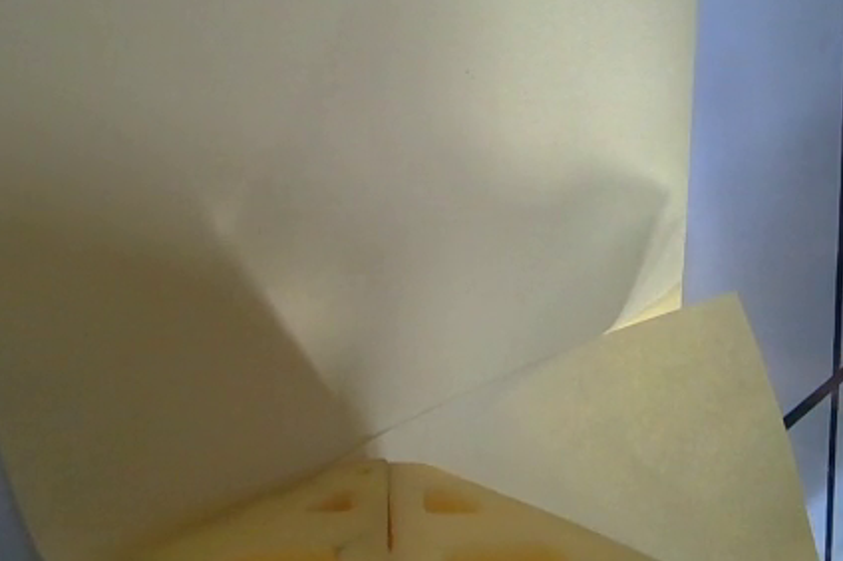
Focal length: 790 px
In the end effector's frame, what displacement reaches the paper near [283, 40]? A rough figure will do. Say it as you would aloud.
left: ten millimetres, up: fifty-three millimetres, forward: nine millimetres
